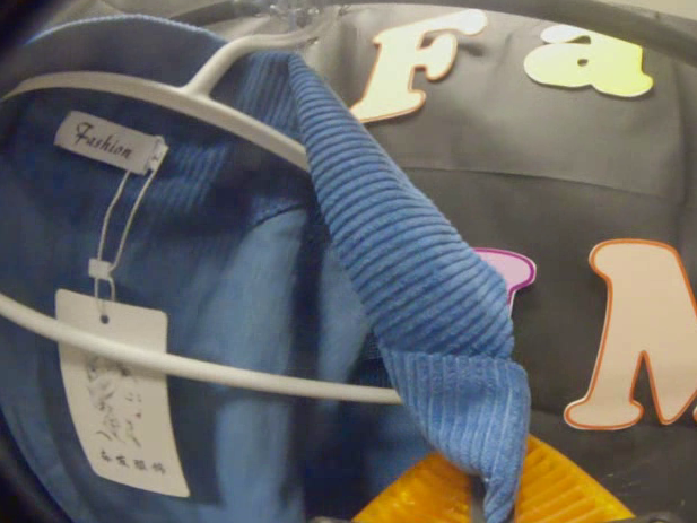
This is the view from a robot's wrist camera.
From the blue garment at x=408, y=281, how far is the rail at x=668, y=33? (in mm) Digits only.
162

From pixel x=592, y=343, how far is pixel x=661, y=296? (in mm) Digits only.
118

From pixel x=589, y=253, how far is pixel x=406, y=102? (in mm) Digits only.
449

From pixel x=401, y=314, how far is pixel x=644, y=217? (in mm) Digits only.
459

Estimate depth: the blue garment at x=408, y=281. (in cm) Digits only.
9.9

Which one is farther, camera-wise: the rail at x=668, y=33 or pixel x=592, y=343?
pixel x=592, y=343

